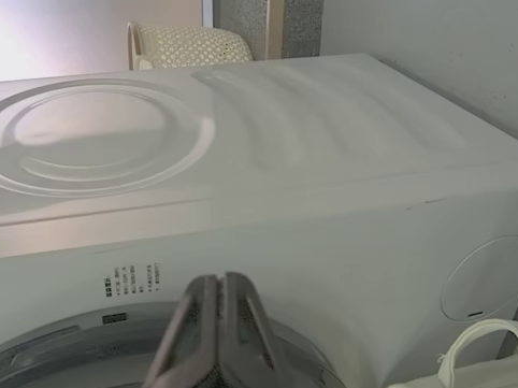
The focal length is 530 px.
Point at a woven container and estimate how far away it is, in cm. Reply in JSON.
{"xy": [186, 45], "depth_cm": 94.5}
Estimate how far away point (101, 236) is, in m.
0.41
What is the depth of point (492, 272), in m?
0.51
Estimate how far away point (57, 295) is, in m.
0.41
